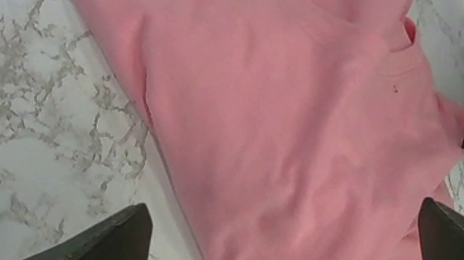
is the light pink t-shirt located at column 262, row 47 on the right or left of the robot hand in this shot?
left
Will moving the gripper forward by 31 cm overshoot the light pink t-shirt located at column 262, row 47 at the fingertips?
yes
